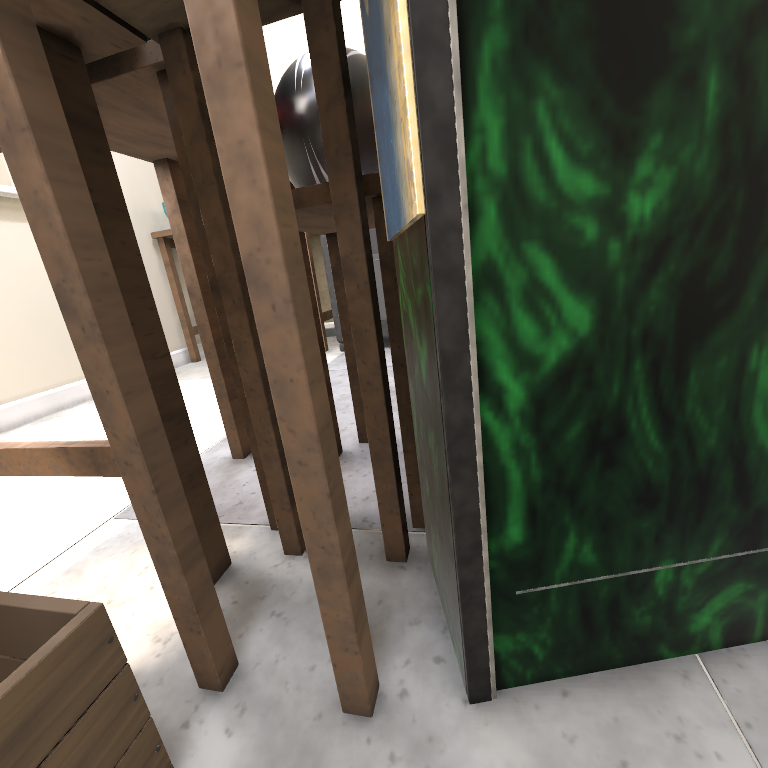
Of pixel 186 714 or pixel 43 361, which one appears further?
pixel 43 361

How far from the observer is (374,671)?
15.19 inches

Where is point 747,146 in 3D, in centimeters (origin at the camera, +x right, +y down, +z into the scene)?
(24.7, -16.2, 25.9)

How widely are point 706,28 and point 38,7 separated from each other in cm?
54.9

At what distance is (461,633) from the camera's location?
35.9 cm

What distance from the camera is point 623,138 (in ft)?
0.82

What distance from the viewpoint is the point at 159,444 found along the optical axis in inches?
13.83

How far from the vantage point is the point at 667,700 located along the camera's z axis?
0.36m

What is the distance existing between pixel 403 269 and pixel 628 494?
0.29 m

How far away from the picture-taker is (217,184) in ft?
1.48

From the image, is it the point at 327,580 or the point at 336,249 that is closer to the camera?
the point at 327,580

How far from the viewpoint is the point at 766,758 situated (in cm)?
30.9

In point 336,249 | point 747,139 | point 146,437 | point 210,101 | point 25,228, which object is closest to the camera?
point 210,101

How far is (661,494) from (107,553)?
0.83m

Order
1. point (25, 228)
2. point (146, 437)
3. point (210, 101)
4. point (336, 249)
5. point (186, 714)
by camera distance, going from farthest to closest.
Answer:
point (25, 228)
point (336, 249)
point (186, 714)
point (146, 437)
point (210, 101)

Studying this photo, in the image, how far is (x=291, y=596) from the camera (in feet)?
1.74

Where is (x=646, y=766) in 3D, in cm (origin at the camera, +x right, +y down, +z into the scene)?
(21.7, 31.6, 31.4)

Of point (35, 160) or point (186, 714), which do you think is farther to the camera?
point (186, 714)

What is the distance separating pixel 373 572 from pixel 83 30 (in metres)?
0.72

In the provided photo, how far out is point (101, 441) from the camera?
1.847 ft

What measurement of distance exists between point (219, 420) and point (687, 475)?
4.164 feet

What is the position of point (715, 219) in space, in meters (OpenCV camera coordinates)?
(0.236, -0.117, 0.270)

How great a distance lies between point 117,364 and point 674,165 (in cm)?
44.2
